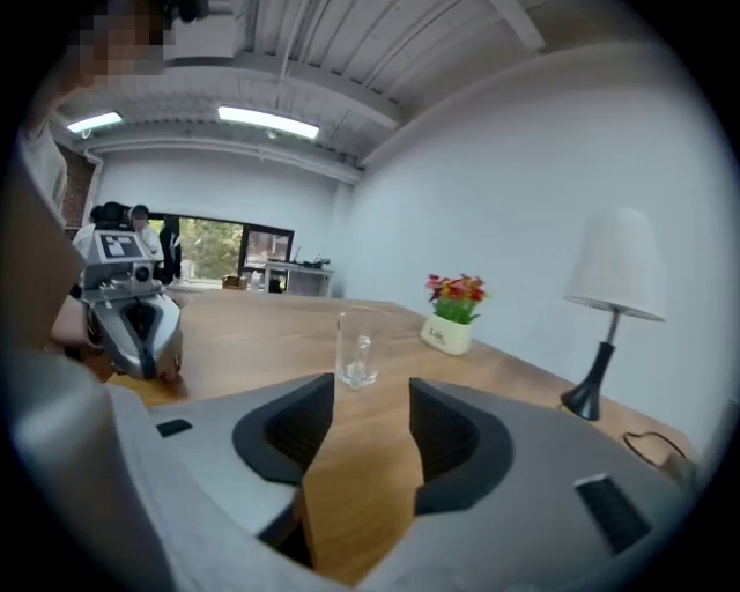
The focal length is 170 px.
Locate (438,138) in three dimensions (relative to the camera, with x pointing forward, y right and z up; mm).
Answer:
(1247, 629, 1452)

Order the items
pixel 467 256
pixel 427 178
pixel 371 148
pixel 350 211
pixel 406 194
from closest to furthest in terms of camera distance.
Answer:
pixel 467 256 → pixel 427 178 → pixel 406 194 → pixel 371 148 → pixel 350 211

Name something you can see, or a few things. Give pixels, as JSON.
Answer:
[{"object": "mug", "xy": [355, 348]}]

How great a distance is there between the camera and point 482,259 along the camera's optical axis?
97.3 centimetres

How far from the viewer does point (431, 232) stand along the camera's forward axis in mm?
1346

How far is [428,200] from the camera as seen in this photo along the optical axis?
4.541 ft

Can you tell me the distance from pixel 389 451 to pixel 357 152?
371.6 centimetres

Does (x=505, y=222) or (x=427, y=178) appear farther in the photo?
(x=427, y=178)

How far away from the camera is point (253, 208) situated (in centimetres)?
258.5

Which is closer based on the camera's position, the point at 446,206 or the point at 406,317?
the point at 406,317

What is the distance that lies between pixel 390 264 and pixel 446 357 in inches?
59.84

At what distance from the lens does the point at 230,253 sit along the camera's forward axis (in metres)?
2.647

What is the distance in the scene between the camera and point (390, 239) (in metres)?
1.831

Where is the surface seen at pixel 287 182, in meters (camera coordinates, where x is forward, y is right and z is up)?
(2.709, -1.550, 2.052)

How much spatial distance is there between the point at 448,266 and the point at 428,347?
959mm

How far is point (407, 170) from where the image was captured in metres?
1.630

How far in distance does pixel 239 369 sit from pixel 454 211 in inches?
56.65

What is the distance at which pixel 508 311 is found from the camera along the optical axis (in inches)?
32.48
